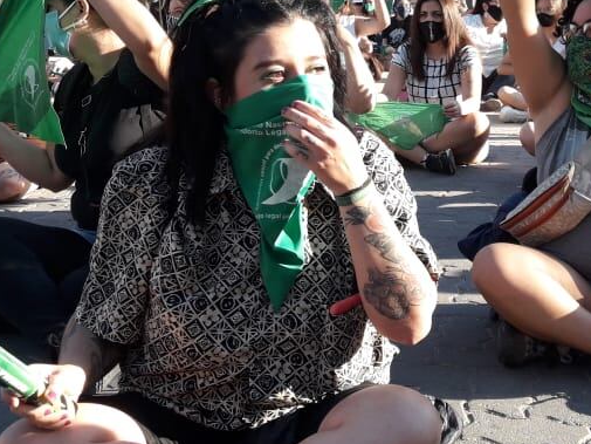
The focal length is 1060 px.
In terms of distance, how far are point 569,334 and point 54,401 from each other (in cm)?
200

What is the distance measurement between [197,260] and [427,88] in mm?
6051

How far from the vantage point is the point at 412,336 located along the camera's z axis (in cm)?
243

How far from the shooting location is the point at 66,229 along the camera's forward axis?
440cm

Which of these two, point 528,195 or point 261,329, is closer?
point 261,329

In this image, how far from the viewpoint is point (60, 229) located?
4410 millimetres

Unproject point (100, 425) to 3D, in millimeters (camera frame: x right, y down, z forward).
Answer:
(-431, 451, 2458)

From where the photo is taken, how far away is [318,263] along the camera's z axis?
8.28ft

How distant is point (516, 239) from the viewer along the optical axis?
156 inches

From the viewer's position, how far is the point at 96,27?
425cm

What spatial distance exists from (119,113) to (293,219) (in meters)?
1.92

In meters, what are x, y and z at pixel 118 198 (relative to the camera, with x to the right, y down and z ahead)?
(-0.42, -0.06, 2.59)

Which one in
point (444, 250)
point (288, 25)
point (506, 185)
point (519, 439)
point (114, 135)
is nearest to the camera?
point (288, 25)

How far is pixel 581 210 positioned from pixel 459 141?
455cm

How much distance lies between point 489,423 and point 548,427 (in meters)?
0.19

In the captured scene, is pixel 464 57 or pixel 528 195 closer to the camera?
pixel 528 195

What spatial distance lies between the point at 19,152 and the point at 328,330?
220 centimetres

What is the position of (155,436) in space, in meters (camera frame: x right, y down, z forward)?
(-0.33, 0.51, 2.61)

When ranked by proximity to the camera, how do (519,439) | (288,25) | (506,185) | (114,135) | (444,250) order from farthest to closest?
(506,185)
(444,250)
(114,135)
(519,439)
(288,25)

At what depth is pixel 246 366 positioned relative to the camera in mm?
2579

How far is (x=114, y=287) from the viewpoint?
260cm

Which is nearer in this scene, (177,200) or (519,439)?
(177,200)

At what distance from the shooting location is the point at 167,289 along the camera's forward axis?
2.53 meters
